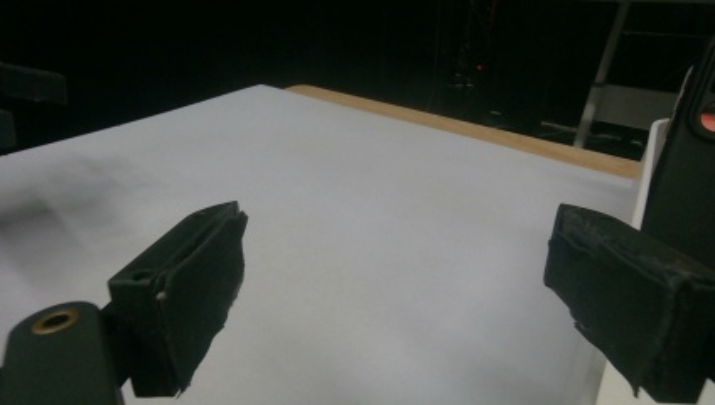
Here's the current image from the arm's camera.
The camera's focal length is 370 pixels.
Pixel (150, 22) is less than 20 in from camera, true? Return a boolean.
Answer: False
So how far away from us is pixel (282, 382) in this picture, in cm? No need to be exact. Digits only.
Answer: 19
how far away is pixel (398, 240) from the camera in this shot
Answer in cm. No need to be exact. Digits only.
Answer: 29
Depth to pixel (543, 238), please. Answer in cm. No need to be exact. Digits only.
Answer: 29
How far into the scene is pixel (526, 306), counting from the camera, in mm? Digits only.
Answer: 232
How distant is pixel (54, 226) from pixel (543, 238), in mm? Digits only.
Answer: 408
